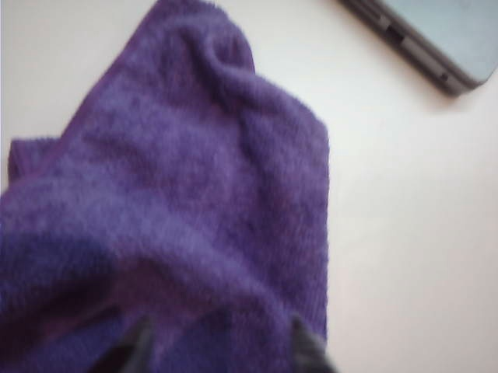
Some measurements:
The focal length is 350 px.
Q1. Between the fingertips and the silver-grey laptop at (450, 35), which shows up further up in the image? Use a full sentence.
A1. The silver-grey laptop at (450, 35) is further up in the image.

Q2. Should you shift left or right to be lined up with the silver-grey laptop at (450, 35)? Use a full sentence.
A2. Relative to the gripper, the silver-grey laptop at (450, 35) is on the right.

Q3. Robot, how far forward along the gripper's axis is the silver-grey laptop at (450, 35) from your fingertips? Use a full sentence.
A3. The approach-axis offset between the TCP and the silver-grey laptop at (450, 35) is 7.6 inches.

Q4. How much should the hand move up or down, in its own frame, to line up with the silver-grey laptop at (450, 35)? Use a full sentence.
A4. The up/down move of the end effector in its own frame that lines it up with the silver-grey laptop at (450, 35) is 2.1 inches up.

